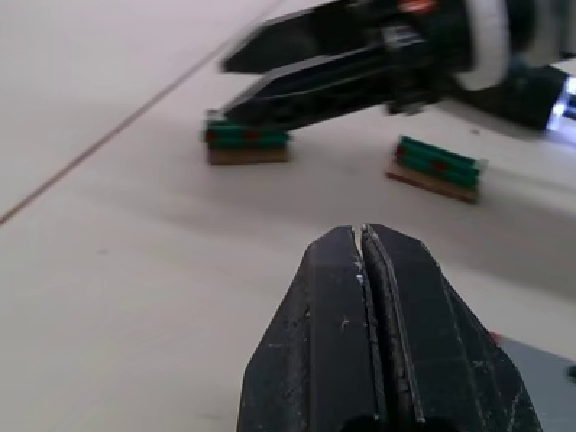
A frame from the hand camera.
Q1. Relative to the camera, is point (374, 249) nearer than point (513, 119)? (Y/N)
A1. Y

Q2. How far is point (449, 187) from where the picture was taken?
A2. 30.5 cm

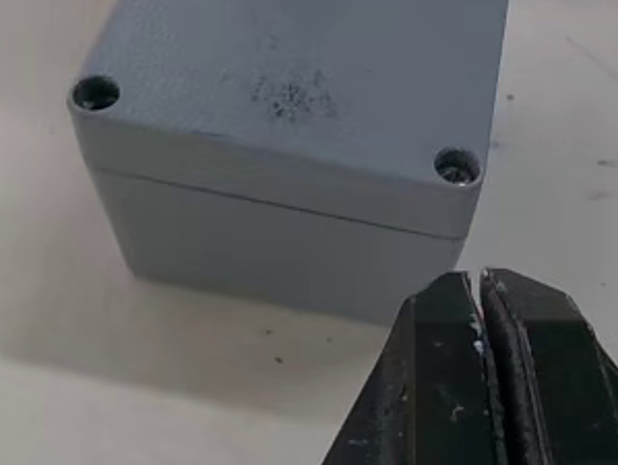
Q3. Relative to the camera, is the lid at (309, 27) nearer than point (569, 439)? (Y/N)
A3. N

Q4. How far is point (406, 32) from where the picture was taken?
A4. 15.1 cm

